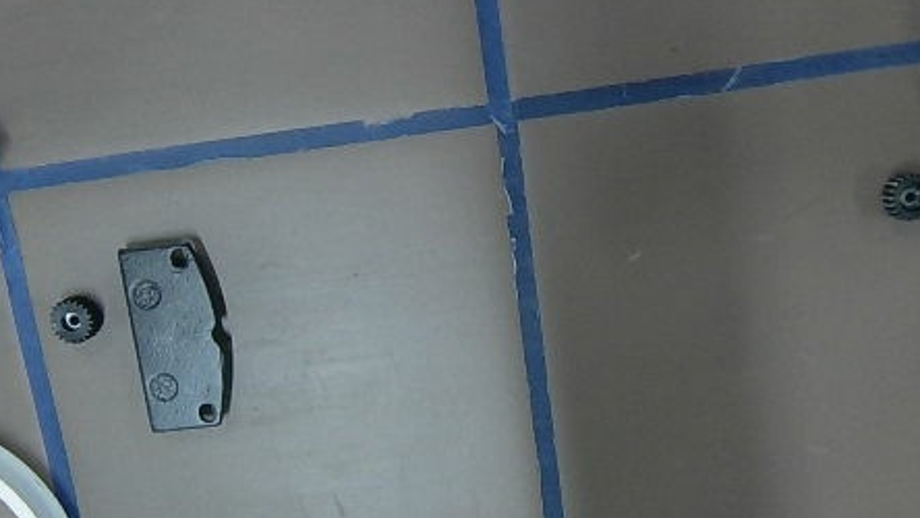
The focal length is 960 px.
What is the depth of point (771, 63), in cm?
42.9
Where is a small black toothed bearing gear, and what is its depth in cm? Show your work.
Pixel: (75, 318)
Edges: (50, 319), (102, 319)
Size in pixels = 102 - 50 = 52 px
Real size ≈ 2.3 cm
Distance = focal length × real size / size in pixels = 960 × 2.3 / 52 = 42.5 cm
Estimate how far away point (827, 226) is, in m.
0.445
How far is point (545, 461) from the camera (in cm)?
47.4
